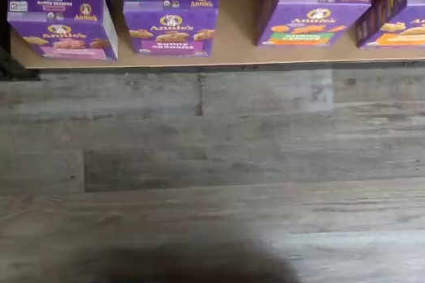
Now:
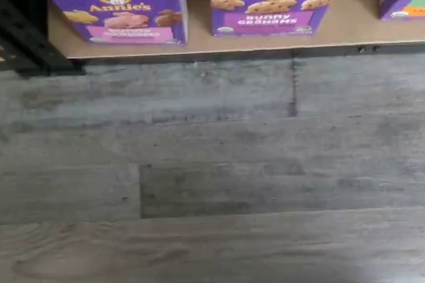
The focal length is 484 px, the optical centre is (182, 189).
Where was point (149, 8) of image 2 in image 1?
[85, 36]
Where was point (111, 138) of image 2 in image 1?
[61, 130]
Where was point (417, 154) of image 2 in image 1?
[288, 144]
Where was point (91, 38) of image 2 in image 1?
[44, 54]
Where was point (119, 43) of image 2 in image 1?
[66, 59]
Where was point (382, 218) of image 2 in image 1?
[263, 191]
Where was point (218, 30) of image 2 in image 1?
[139, 51]
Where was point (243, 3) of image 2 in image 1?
[152, 35]
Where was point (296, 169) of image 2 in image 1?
[201, 155]
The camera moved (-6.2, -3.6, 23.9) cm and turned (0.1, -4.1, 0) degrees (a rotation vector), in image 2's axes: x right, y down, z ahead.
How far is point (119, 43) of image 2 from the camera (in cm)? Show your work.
Same point in image 1: (66, 59)
Lens distortion: small
Without the rotation = (66, 59) rotated by (-0.1, 4.1, 0) degrees = (102, 62)
Shift in y = 62 - 43 = 19 px
Pixels from centre = 62 - 189 = -127 px
Depth = (focal length × move down - pixels from centre × move ahead) / shift = (484 × (-3.6) - (-127) × 23.9) / 19 = (-1742.4 - (-3035.3)) / 19 = 1292.9 / 19 = 68.0 cm
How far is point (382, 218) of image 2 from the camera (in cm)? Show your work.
Same point in image 1: (263, 191)
Lens distortion: small
Without the rotation = (263, 191) rotated by (-0.1, 4.1, 0) degrees = (299, 192)
Shift in x = 299 - 382 = -83 px
Pixels from centre = 299 - 182 = 117 px
Depth = (focal length × move right - pixels from centre × move ahead) / shift = (484 × (-6.2) - 117 × 23.9) / (-83) = (-3000.8 - 2796.3) / (-83) = -5797.1 / (-83) = 69.8 cm
